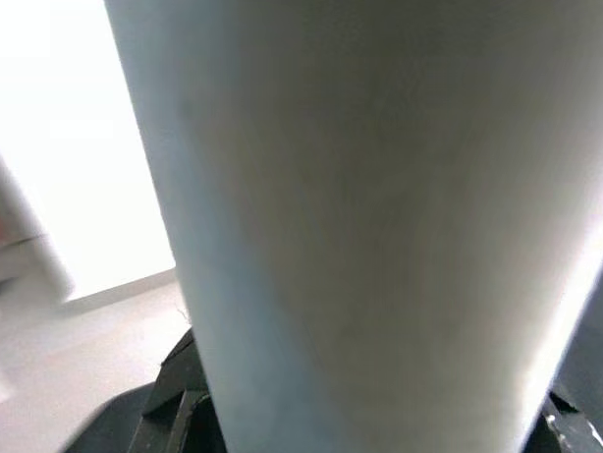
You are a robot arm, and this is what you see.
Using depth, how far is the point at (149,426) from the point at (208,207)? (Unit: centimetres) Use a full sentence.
The direct distance between the point at (149,426) and the point at (208,207) works out to 3.9 cm.
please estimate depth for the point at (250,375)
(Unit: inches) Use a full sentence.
The estimated depth of the point at (250,375) from the camera is 2.4 in.
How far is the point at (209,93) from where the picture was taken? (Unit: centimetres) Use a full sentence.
The point at (209,93) sits 4.5 cm from the camera.
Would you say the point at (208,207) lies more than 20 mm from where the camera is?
Yes.
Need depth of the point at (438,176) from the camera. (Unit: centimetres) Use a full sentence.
The point at (438,176) lies at roughly 4.4 cm from the camera.
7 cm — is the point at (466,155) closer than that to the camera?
Yes.
